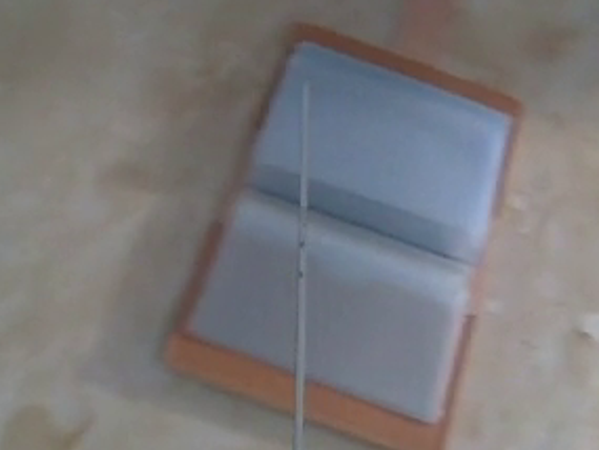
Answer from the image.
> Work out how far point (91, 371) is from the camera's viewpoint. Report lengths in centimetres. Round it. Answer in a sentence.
Along the camera's viewing axis, point (91, 371) is 29cm out.
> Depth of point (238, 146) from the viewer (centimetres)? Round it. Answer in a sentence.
From the look of it, point (238, 146) is 33cm from the camera.
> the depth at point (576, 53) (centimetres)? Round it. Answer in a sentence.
From the lens, point (576, 53) is about 38cm away.
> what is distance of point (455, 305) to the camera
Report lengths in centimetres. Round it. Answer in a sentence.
Measured from the camera, point (455, 305) is 31cm away.
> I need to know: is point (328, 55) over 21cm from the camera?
yes
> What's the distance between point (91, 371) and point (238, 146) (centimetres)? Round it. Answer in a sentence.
distance from point (91, 371) to point (238, 146) is roughly 10cm
